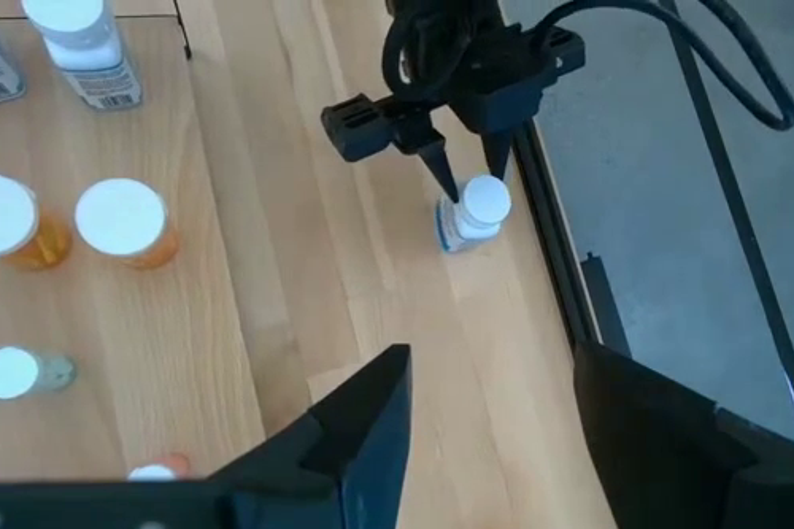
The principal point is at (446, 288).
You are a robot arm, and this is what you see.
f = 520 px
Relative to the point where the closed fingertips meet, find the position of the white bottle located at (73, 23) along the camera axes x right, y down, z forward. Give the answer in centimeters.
(-21.5, -16.3, 17.2)
